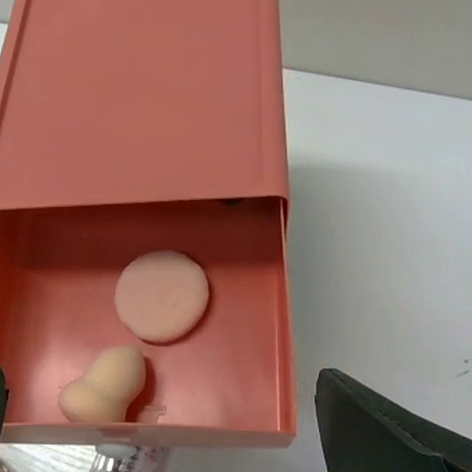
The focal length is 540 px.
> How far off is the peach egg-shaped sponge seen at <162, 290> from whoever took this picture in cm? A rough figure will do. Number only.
33
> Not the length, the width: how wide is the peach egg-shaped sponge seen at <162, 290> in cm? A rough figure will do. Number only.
6
